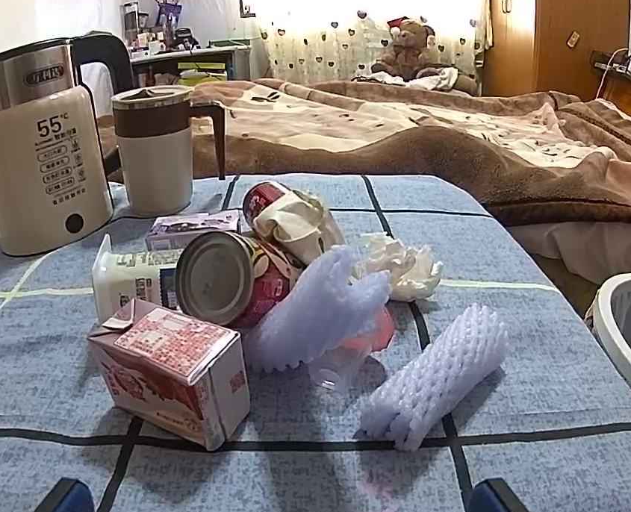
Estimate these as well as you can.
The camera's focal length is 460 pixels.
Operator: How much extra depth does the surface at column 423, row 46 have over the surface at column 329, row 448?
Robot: About 232.8 centimeters
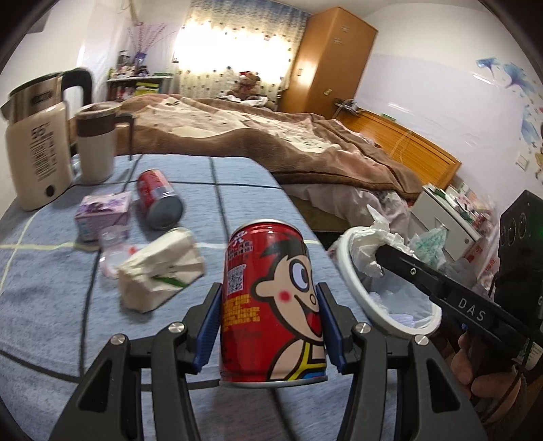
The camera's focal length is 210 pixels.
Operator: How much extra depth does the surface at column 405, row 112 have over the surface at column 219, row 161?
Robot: About 85.1 centimeters
